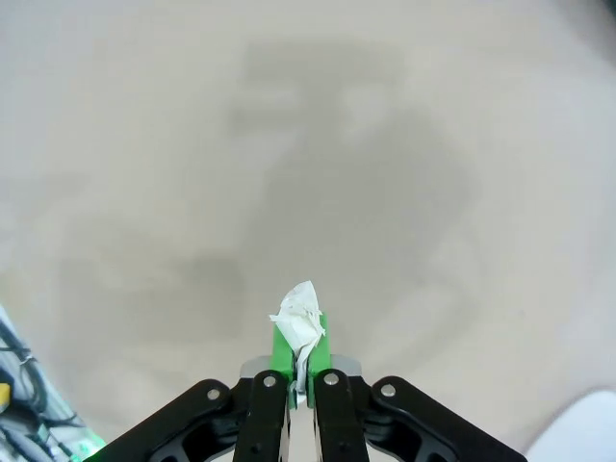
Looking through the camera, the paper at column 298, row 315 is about 125 millimeters away.
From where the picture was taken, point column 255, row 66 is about 159 millimeters away.
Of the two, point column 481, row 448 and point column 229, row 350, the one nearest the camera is point column 481, row 448.
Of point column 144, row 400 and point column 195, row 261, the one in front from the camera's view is point column 195, row 261.
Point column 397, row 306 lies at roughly 208 millimeters from the camera.
